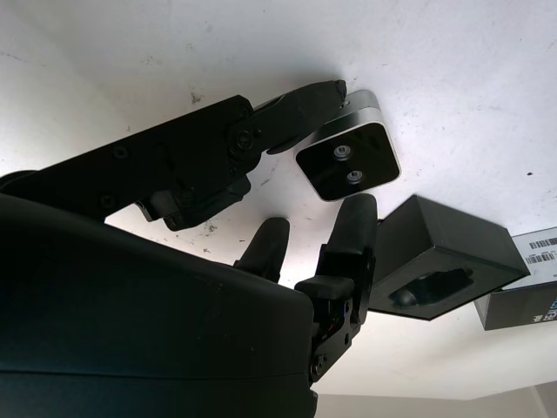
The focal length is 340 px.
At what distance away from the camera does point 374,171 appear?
0.159 m

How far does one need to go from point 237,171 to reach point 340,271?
2.74 inches

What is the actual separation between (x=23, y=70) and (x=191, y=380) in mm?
146

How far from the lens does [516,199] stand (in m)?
0.219

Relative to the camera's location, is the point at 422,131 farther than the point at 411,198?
No

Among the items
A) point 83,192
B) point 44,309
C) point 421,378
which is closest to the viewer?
point 44,309

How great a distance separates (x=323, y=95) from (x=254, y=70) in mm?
41

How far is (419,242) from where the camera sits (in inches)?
7.65

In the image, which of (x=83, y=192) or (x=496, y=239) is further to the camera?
(x=496, y=239)

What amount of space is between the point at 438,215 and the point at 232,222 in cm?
12.9

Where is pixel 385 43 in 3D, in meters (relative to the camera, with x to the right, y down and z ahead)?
(0.039, -0.066, 0.135)

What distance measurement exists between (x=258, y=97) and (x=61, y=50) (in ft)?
0.260

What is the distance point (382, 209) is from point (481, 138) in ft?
0.229

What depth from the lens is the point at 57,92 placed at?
146mm

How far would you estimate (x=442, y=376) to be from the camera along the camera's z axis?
0.609 metres

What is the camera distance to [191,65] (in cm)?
14.0

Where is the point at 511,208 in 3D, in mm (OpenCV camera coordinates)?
(151, -1, 227)

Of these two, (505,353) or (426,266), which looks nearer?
(426,266)

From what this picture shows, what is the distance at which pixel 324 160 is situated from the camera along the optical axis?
15.3 cm

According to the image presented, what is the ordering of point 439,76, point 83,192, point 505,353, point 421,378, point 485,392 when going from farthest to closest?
point 485,392 > point 421,378 > point 505,353 > point 439,76 > point 83,192

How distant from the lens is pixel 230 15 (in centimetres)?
12.5

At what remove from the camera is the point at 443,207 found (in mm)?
215

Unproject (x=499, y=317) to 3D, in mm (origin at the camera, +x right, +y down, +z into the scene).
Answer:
(179, 90, 284)
